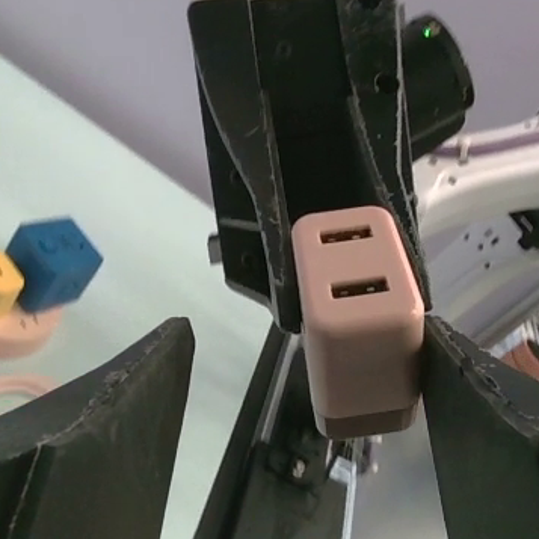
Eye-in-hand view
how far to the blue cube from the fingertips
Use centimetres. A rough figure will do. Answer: 43
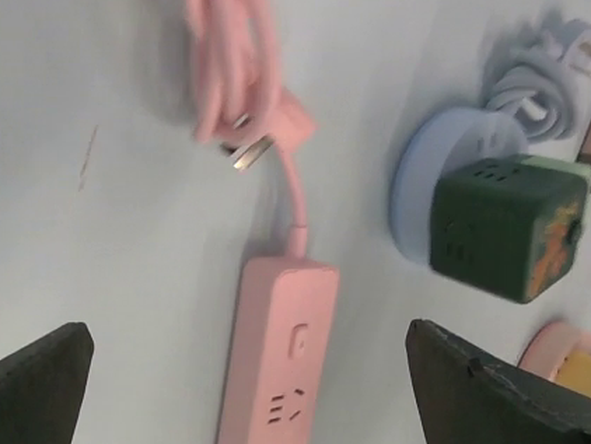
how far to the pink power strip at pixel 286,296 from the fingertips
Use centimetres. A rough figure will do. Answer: 11
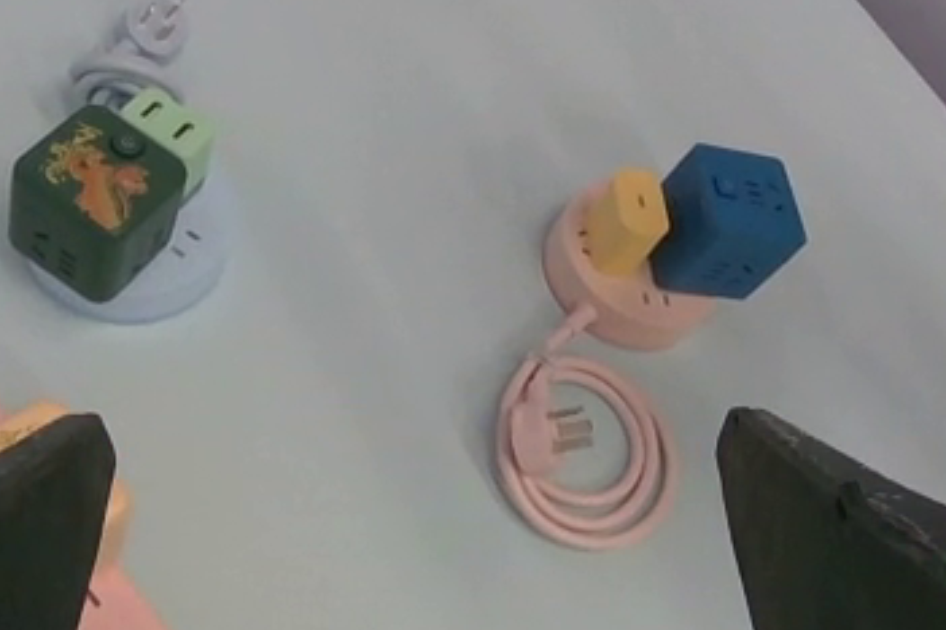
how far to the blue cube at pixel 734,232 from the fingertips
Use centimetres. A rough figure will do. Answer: 43
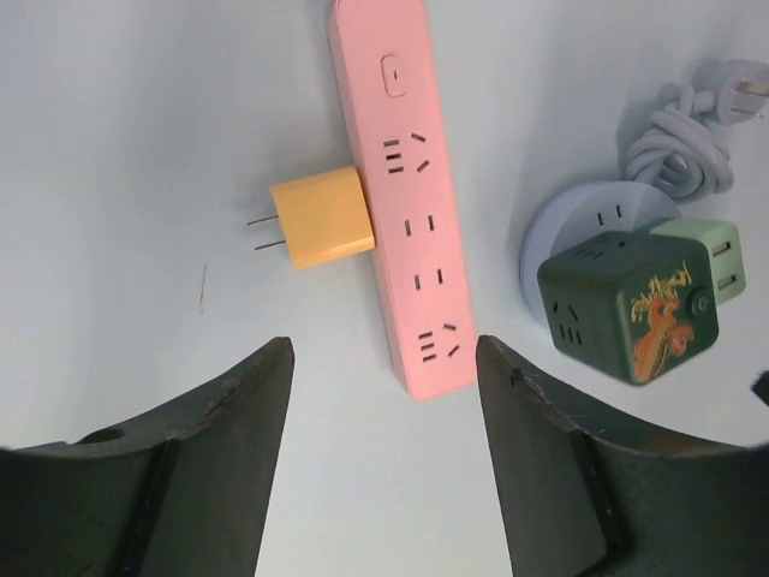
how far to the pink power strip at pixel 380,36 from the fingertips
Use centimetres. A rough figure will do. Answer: 15
